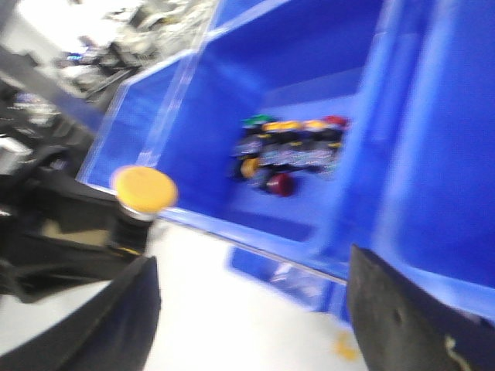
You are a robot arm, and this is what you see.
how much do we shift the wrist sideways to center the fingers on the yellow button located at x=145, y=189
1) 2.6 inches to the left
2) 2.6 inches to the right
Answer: 1
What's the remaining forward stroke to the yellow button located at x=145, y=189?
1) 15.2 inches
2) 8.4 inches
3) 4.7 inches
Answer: 3
